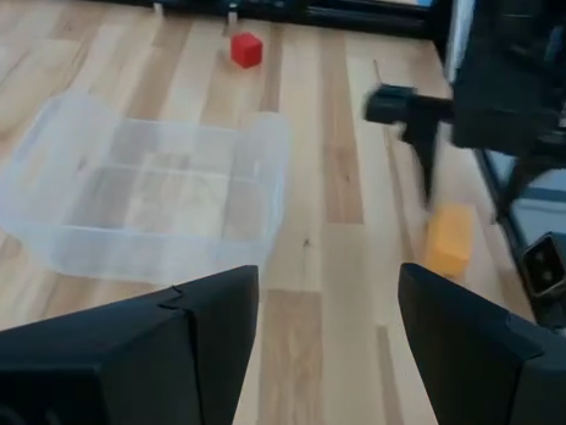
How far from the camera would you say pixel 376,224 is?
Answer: approx. 377 mm
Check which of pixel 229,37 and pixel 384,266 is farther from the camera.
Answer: pixel 229,37
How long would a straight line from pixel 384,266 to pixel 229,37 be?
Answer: approx. 395 mm
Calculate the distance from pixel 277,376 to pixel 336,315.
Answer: approx. 67 mm
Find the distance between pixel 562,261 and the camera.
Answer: approx. 312 mm
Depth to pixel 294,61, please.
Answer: approx. 534 mm
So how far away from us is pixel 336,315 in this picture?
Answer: approx. 315 mm
